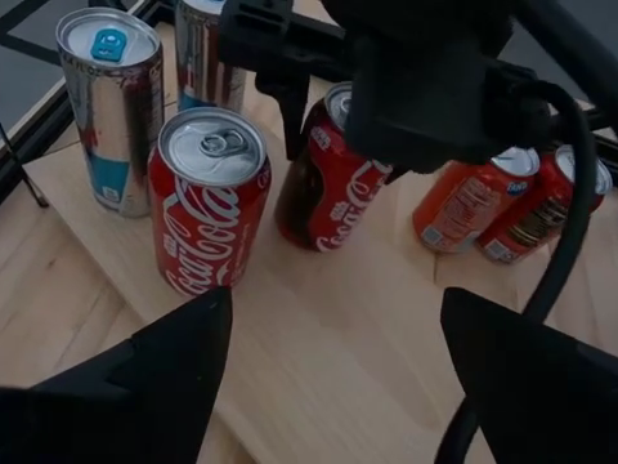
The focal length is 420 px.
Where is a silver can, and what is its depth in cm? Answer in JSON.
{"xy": [110, 45], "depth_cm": 21.7}
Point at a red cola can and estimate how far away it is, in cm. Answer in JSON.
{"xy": [335, 179], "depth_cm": 27.0}
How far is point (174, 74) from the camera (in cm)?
47.7
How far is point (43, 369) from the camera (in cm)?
28.5
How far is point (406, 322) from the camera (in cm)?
32.9
